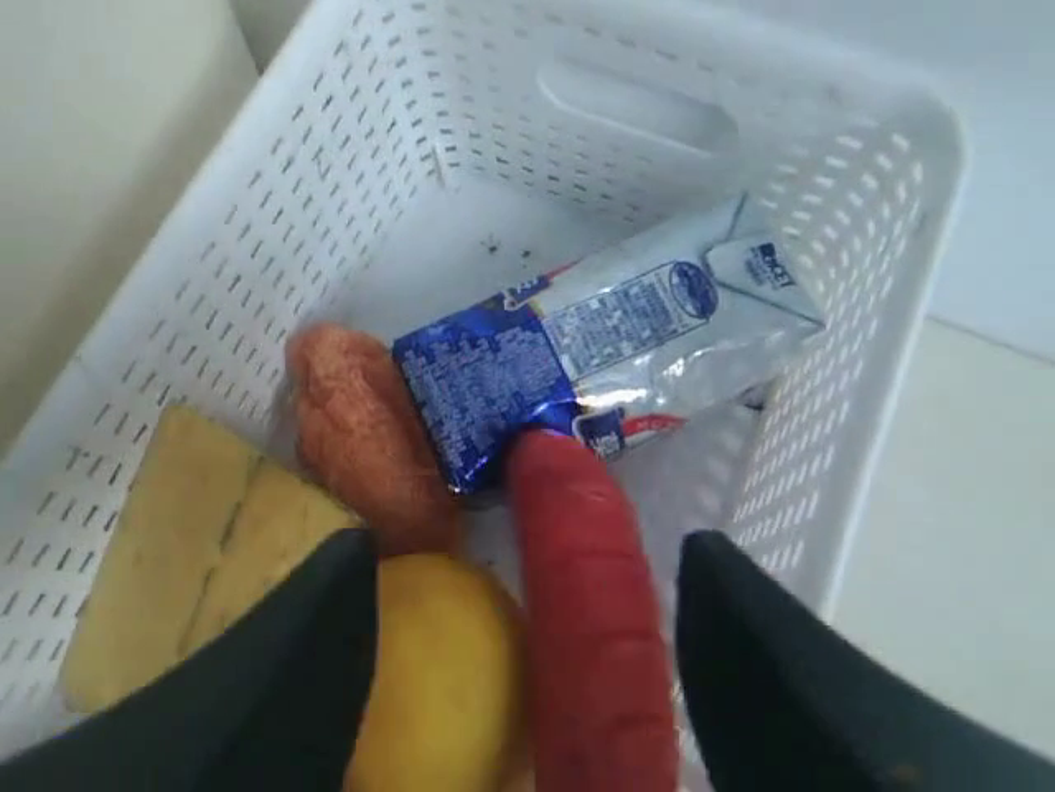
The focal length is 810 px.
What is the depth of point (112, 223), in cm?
19.0
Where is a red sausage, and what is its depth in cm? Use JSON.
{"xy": [614, 642], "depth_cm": 14.5}
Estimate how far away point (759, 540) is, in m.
0.184
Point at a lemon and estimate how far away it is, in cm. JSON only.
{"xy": [440, 730], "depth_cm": 16.4}
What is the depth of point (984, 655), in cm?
21.2
